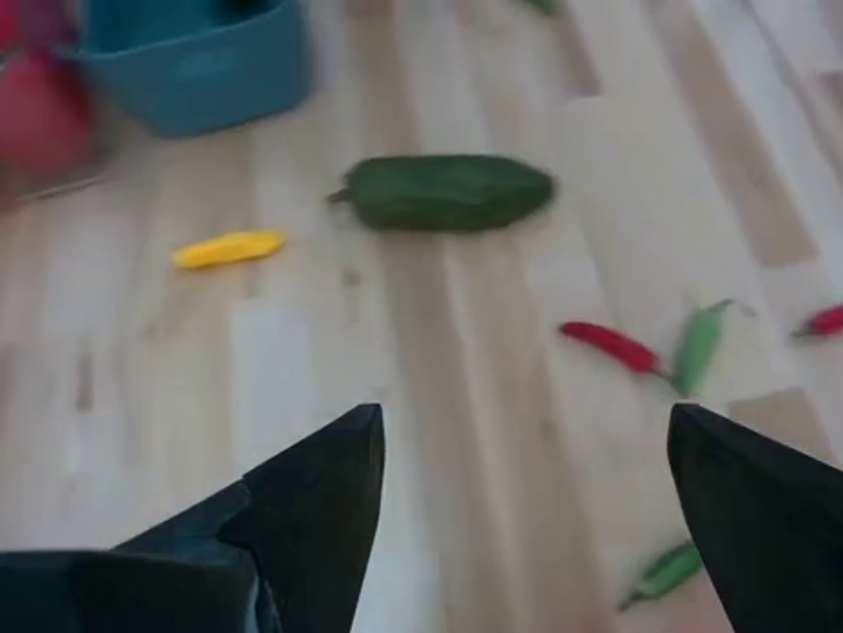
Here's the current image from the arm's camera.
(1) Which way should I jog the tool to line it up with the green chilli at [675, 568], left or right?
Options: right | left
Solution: right
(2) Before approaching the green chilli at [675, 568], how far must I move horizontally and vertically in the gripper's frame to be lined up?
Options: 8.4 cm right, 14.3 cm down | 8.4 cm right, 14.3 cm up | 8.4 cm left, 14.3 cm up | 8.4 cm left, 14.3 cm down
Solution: 8.4 cm right, 14.3 cm down
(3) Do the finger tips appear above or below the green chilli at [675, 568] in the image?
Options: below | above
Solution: above
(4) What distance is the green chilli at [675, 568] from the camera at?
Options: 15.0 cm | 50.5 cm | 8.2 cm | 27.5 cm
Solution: 27.5 cm
